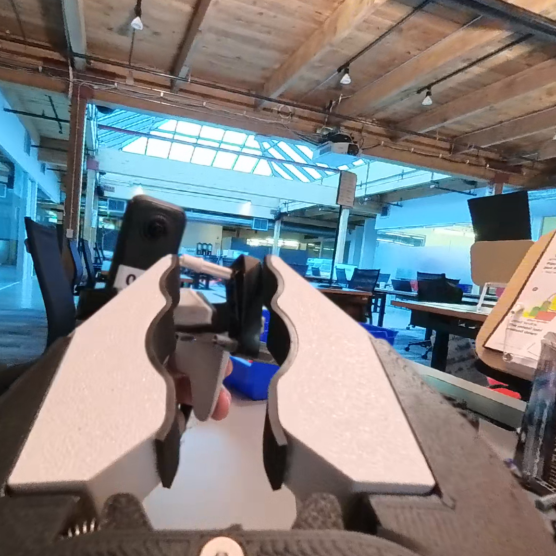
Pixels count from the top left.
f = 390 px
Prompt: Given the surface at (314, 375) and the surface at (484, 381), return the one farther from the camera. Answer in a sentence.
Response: Of the surface at (314, 375) and the surface at (484, 381), the more remote from the camera is the surface at (484, 381).

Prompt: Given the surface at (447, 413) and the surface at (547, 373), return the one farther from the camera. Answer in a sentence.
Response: Of the surface at (447, 413) and the surface at (547, 373), the more remote from the camera is the surface at (547, 373).

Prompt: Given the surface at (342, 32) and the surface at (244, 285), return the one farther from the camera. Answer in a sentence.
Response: Of the surface at (342, 32) and the surface at (244, 285), the more remote from the camera is the surface at (342, 32).

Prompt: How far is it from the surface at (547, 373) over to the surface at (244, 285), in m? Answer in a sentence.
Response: As the crow flies, the surface at (547, 373) to the surface at (244, 285) is 0.400m.

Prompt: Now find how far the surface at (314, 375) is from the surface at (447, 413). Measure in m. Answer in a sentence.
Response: From the surface at (447, 413) to the surface at (314, 375) it is 0.026m.

